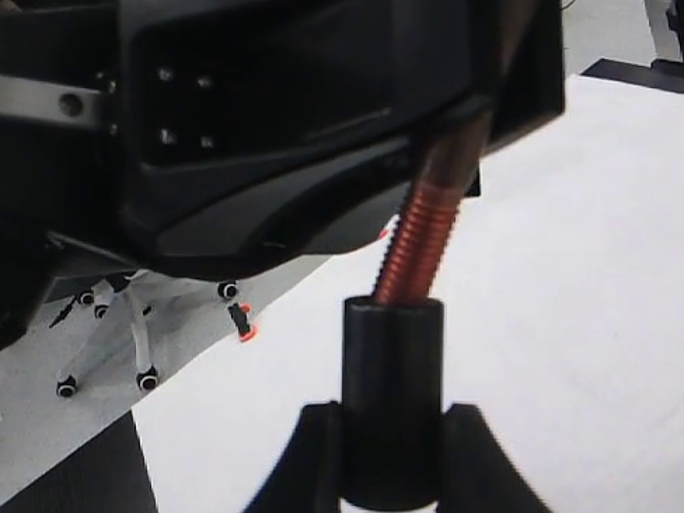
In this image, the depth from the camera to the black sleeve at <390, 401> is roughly 10.8 cm.
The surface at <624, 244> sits 54.7 cm from the camera.
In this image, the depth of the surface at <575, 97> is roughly 75.0 cm.
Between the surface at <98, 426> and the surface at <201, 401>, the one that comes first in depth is the surface at <201, 401>.
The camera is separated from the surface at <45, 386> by 261.1 cm.
